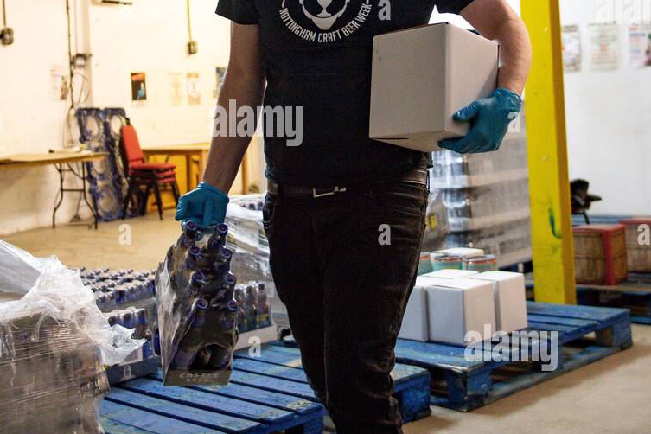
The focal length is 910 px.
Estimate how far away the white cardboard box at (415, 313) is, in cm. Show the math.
Edge pixels: (420, 285), (413, 341)
Physical size ≈ 28.6 cm
Apparent size = sqrt((420 - 413)^2 + (341 - 285)^2) = 56 px
Distance from the camera = focal length * physical size / apparent size = 910 * 28.6 / 56 = 464.8 cm
